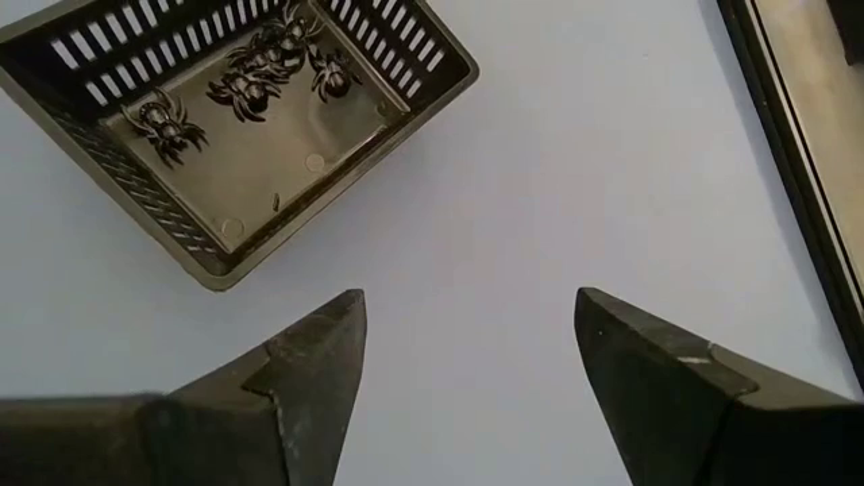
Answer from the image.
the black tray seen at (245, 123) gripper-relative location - left: 0.103 meters, up: 0.034 meters, forward: 0.131 meters
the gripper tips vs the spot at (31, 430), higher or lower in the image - higher
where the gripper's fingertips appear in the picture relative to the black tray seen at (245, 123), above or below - below
